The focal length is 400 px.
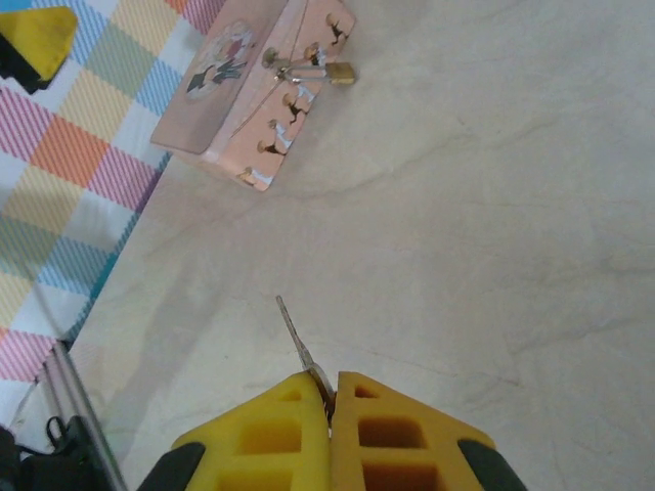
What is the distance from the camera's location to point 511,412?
8.79 inches

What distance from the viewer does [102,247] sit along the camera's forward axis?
0.724 metres

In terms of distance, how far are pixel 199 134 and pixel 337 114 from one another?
0.149m

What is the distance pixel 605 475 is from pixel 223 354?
1.032 ft

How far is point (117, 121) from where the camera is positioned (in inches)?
27.09

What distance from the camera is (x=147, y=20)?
682 millimetres

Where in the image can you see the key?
(297,343)

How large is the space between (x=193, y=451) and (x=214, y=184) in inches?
20.31

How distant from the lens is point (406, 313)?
28.8 cm

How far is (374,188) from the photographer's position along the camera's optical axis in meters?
0.354

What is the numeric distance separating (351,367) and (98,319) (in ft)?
1.632

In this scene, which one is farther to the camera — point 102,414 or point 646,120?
point 102,414

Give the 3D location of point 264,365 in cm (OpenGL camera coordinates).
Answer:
(-5.2, -10.6, -35.9)

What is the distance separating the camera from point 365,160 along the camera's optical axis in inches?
14.72

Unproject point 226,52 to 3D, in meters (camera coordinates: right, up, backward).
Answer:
(-0.112, 0.226, -0.465)

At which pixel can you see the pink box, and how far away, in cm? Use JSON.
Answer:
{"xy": [246, 92], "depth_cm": 40.6}

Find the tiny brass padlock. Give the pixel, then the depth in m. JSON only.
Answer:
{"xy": [341, 73], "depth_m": 0.429}

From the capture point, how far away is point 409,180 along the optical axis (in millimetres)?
332

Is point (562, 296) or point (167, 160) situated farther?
point (167, 160)

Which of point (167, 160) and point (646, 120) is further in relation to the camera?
point (167, 160)
